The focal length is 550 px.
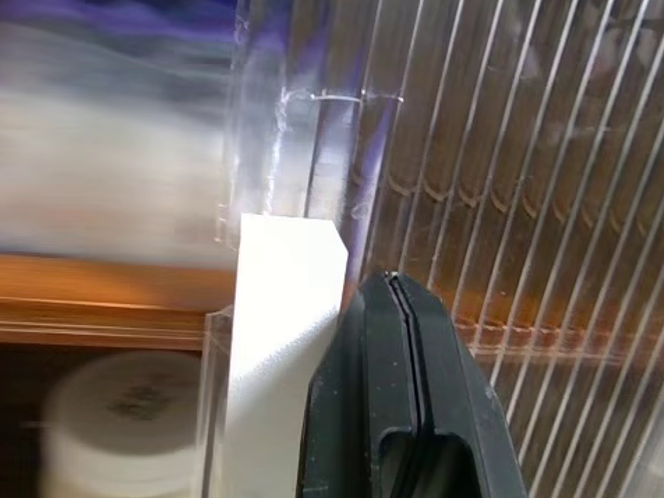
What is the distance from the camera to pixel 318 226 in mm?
101

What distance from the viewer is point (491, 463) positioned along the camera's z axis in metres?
0.064

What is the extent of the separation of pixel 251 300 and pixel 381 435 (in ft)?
0.111

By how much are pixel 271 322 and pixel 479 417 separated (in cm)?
3.7

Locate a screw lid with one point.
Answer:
(123, 459)

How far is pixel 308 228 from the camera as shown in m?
0.100

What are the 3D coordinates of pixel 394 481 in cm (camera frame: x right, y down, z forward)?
(0.8, 2.9, 6.8)

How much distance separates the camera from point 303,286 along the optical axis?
0.298 feet

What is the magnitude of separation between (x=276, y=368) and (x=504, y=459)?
4.0cm

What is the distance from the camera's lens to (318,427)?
2.78 inches

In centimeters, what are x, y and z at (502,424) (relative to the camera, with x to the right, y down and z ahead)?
(2.2, 2.3, 7.0)

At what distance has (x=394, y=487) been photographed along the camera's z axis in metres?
0.069

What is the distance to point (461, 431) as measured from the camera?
0.066 meters

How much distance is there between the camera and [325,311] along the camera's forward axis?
3.62 inches

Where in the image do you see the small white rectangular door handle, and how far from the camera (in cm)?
[276,355], 9.1 cm
